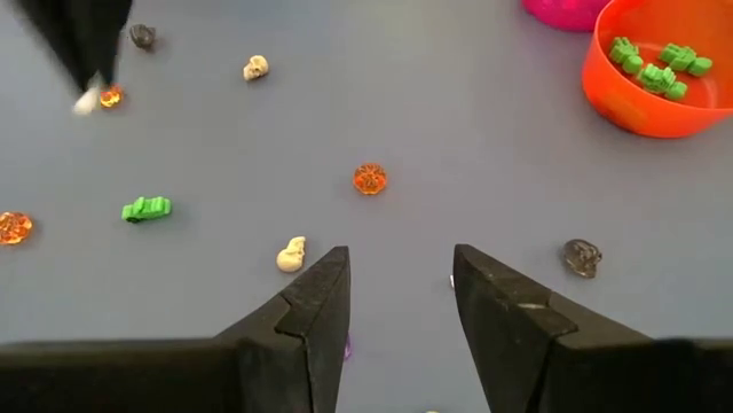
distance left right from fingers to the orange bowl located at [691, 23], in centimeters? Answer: 24.1 cm right.
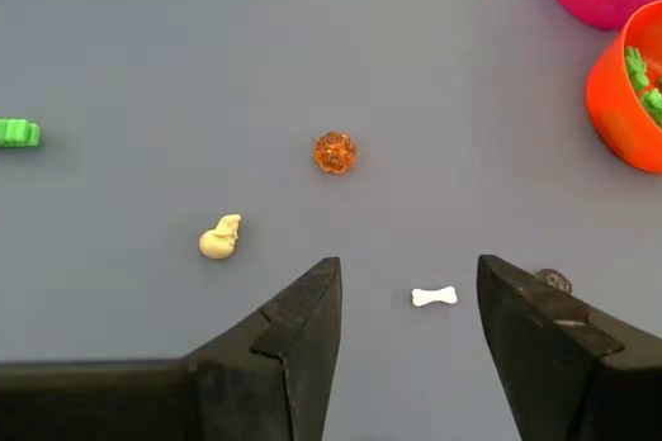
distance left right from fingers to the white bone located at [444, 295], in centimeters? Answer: 3.0 cm right.
